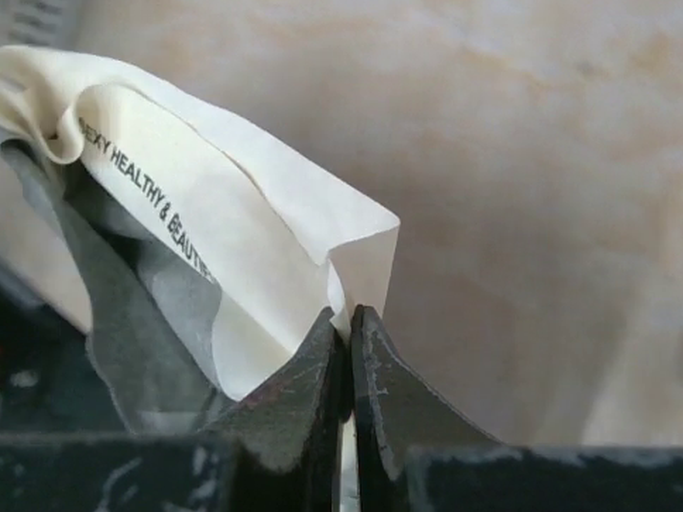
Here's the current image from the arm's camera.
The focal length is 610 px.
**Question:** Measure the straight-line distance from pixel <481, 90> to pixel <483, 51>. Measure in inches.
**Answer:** Approx. 0.8 inches

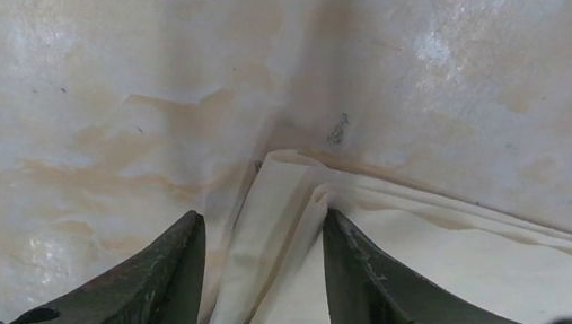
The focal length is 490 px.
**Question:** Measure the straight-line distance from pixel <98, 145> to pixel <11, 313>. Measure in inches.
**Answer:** Approx. 3.8 inches

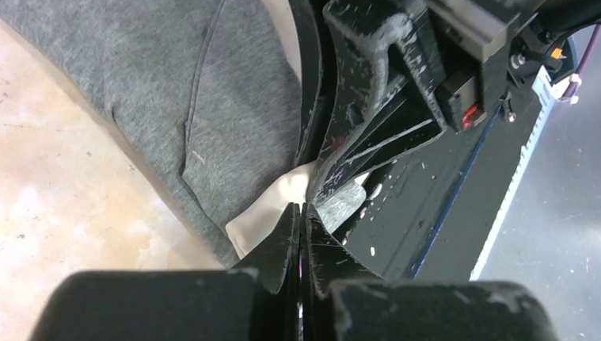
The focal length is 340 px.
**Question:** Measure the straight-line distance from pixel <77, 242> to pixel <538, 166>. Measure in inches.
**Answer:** Approx. 15.2 inches

